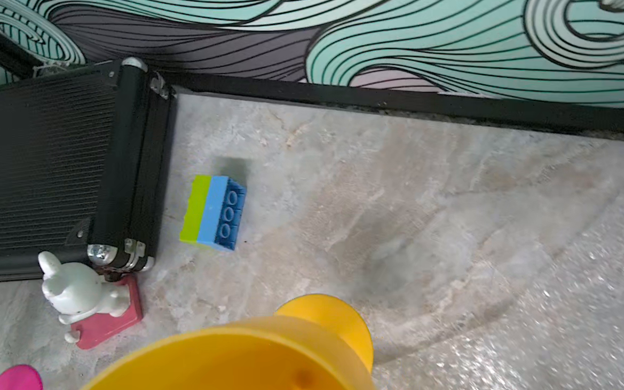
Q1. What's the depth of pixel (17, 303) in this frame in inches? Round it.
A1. 18

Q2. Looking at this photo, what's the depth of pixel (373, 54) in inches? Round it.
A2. 14

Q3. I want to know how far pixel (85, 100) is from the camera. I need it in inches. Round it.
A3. 17

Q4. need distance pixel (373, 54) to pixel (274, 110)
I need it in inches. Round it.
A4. 5

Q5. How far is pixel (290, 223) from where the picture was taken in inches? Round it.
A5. 14

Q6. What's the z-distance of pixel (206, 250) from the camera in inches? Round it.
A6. 15

